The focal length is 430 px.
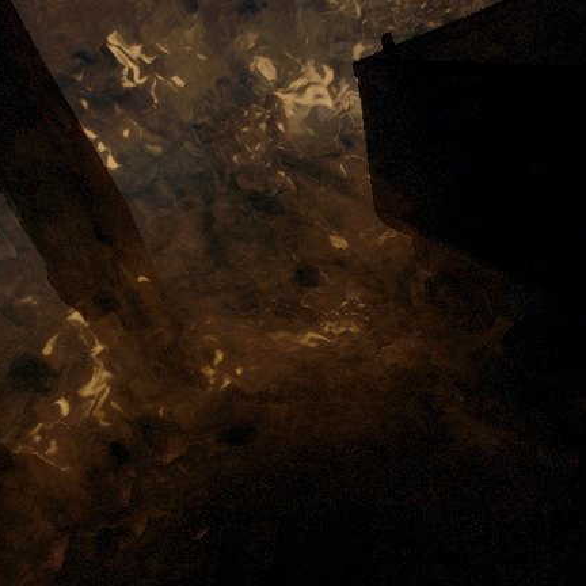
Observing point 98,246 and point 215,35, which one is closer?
point 98,246

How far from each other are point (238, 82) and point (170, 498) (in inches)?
270

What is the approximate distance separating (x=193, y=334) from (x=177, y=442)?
1.12 metres

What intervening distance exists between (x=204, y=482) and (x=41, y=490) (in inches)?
33.9

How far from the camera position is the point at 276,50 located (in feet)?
24.9

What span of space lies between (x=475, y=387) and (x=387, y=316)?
77cm

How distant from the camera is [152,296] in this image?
9.36 feet

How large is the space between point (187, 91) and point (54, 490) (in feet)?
20.3

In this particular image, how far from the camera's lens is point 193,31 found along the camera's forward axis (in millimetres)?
6640

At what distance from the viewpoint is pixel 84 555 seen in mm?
2073

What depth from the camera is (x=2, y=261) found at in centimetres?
630

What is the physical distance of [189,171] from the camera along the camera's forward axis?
717 cm

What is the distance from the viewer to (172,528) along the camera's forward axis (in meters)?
2.04

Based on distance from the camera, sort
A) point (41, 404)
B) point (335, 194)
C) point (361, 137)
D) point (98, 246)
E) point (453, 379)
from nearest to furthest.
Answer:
point (453, 379) < point (98, 246) < point (41, 404) < point (335, 194) < point (361, 137)

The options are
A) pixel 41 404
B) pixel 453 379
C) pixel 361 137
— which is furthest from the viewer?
pixel 361 137

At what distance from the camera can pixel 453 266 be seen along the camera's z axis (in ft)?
7.59

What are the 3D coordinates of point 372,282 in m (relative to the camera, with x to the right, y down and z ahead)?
(0.56, -0.05, 3.11)

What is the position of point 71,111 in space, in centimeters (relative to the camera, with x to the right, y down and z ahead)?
(-116, -93, 236)

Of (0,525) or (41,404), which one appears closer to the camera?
(0,525)

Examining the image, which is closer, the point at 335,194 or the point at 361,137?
the point at 335,194

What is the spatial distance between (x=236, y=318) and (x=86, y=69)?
5.09 meters

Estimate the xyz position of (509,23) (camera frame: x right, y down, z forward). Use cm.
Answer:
(101, -124, 225)

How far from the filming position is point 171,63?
22.0 feet
